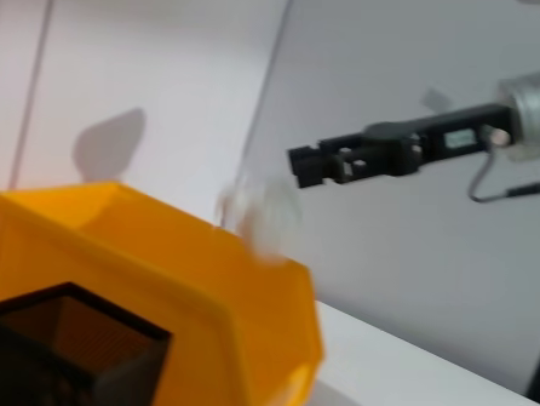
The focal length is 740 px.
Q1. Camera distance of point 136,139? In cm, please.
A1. roughly 67.1 centimeters

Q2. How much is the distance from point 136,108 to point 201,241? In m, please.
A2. roughly 0.147 meters

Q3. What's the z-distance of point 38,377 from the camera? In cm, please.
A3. roughly 34.2 centimeters

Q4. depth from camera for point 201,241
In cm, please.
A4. roughly 58.3 centimeters

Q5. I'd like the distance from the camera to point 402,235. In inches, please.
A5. roughly 33.9 inches

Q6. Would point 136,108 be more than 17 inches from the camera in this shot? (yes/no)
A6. yes

